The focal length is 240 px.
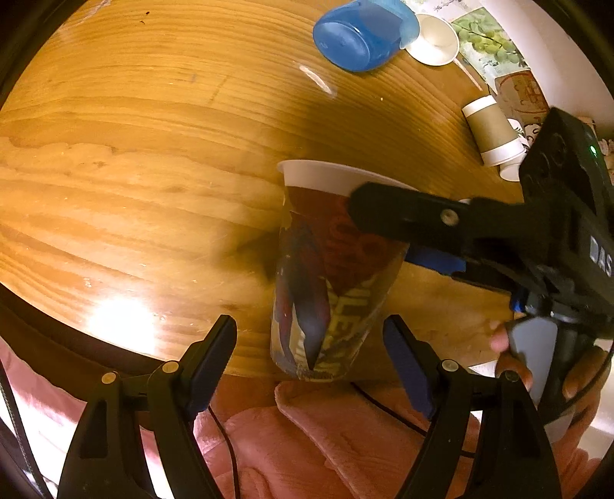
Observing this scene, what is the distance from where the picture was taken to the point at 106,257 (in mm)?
108

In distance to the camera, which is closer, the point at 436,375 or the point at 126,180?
the point at 436,375

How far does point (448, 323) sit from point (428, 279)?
0.239ft

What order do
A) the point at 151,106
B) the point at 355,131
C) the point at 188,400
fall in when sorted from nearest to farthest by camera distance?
the point at 188,400, the point at 151,106, the point at 355,131

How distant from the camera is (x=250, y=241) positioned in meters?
0.140

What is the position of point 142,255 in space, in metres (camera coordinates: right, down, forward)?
(-0.100, -0.001, 0.118)

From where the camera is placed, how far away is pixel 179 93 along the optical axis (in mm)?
110

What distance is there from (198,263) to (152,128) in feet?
0.310

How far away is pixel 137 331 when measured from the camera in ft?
0.394

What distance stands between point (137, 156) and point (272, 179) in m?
0.091

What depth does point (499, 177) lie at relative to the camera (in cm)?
23.8

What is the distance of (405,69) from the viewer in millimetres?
165

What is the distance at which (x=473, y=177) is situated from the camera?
0.691ft

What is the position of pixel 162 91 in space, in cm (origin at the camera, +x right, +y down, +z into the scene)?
(-9.7, -11.1, 10.6)

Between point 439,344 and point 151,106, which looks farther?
point 439,344

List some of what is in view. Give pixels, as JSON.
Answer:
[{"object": "brown-sleeved paper cup", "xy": [492, 130]}, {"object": "white paper cup", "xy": [437, 38]}, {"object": "blue plastic cup", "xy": [364, 35]}, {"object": "printed paper cup", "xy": [330, 276]}]

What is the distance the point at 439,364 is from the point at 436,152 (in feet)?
0.644

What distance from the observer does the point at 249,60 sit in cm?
12.2
